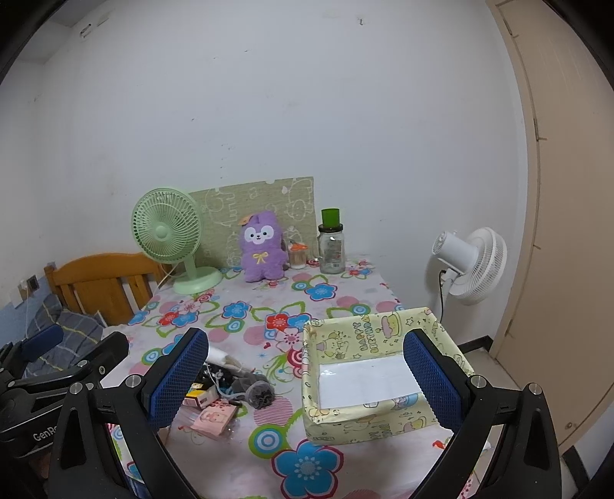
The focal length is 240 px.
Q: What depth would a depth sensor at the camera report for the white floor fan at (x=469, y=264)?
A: 65.8 cm.
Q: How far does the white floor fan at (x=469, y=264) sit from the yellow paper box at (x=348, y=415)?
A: 71.0 cm.
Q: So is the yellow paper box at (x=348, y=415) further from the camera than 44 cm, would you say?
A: No.
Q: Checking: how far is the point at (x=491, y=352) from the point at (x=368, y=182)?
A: 128.7 cm.
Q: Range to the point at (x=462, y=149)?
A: 69.3 cm.
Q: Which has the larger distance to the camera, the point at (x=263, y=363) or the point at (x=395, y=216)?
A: The point at (x=395, y=216).
